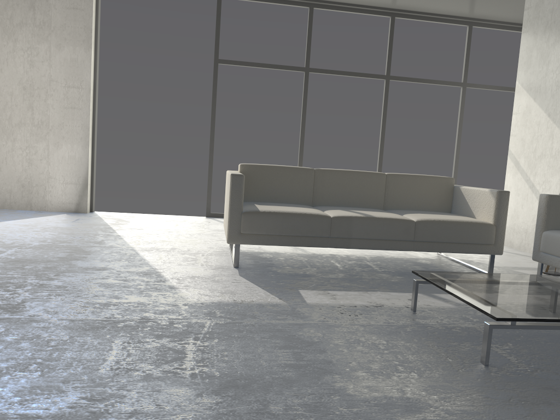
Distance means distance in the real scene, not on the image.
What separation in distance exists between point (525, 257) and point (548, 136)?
1.10m

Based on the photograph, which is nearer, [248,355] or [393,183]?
[248,355]

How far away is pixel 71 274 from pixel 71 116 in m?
2.95

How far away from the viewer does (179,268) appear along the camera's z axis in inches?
116

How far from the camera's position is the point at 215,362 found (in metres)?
1.63

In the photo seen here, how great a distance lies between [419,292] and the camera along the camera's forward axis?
9.04ft

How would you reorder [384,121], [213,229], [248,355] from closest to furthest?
[248,355]
[213,229]
[384,121]

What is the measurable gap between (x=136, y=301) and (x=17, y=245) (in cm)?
154

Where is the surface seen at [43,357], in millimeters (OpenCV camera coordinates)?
(-770, 480, 1580)

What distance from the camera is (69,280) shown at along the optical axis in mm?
2519

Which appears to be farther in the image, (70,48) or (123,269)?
(70,48)

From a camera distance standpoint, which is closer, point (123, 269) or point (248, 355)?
point (248, 355)

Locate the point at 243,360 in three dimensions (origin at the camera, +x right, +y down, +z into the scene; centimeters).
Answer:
(-13, 51, 166)

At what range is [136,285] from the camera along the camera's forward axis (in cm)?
250

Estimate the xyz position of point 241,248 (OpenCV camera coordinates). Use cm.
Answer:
(-30, 29, 376)

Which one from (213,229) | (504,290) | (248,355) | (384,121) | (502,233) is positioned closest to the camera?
(248,355)

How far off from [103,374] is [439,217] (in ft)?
8.05

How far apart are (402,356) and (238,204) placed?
153 centimetres

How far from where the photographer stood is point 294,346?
1.81 metres

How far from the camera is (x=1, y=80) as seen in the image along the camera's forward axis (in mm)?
4922

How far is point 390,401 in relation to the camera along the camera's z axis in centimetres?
144

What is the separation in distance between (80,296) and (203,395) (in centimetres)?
112

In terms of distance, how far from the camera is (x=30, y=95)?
16.3 feet
